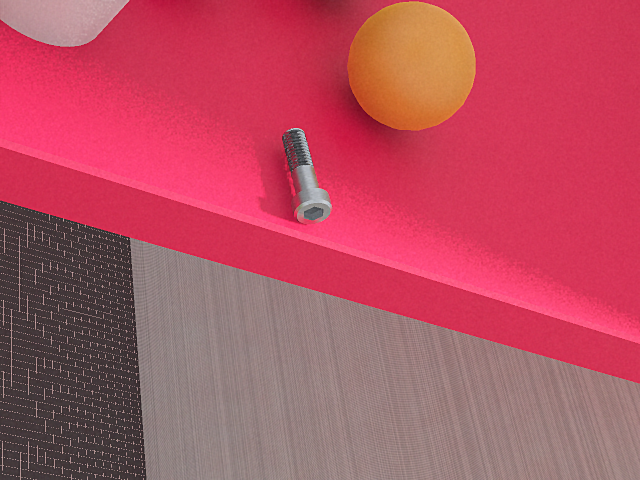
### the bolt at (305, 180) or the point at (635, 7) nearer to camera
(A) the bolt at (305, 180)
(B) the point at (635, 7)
A

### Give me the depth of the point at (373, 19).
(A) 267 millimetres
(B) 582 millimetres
B

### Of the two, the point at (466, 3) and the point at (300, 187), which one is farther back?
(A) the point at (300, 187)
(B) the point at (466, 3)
B

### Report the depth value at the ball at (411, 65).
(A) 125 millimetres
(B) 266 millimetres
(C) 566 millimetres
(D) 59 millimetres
C

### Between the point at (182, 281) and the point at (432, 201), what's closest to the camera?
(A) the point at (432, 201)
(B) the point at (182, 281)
A

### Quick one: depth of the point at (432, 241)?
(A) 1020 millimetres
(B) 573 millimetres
B

